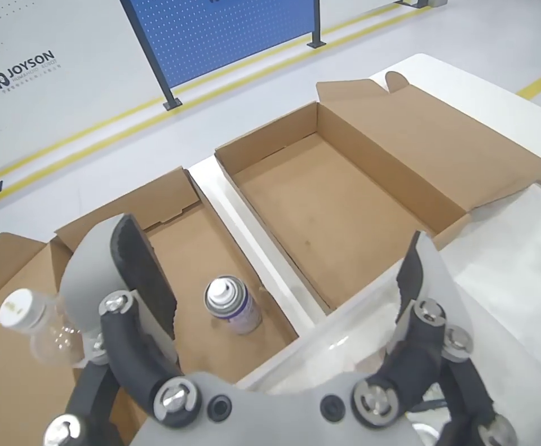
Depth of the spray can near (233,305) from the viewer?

0.9ft

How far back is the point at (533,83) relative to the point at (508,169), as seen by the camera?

4.3ft

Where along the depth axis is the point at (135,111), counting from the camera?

7.2ft

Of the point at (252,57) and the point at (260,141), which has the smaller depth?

The point at (260,141)

